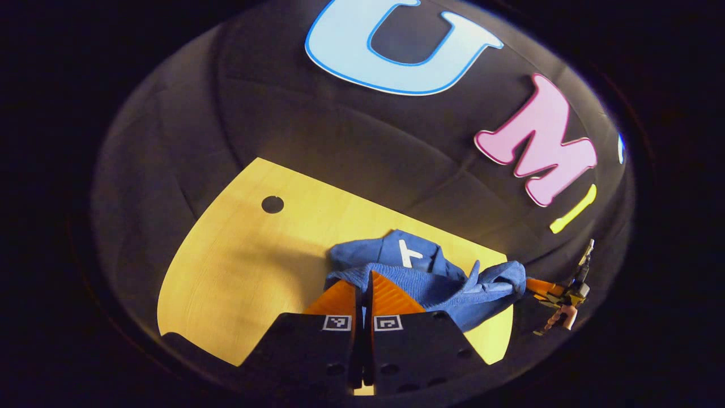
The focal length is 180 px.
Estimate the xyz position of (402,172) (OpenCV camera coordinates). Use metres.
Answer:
(0.094, -0.096, 0.409)

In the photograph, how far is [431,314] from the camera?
0.233 feet

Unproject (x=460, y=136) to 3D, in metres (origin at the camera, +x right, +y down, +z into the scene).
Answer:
(0.195, -0.162, 0.296)

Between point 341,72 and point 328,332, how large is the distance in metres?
0.365

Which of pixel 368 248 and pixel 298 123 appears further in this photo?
pixel 368 248

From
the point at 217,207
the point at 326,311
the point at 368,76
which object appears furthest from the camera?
the point at 217,207

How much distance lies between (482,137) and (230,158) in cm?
71.2

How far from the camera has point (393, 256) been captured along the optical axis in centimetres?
44.0

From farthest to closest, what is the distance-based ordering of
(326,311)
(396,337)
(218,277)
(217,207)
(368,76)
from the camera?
(217,207) → (218,277) → (368,76) → (326,311) → (396,337)

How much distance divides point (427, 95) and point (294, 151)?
335 millimetres

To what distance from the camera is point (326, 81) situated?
0.244m

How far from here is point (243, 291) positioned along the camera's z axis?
0.281m

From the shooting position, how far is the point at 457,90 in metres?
0.218

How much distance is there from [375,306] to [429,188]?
400mm

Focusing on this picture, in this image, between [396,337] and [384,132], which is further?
[384,132]

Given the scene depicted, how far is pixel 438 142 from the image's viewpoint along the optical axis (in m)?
0.321

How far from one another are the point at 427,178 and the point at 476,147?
14.8 cm

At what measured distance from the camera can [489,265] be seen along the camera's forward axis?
0.579m

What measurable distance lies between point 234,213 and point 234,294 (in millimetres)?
230

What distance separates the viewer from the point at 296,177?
1.656 ft

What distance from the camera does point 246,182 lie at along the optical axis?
444 mm

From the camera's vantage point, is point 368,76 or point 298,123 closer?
point 368,76

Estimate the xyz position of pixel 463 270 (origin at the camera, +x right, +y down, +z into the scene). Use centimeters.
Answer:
(32.3, 22.5, 48.6)
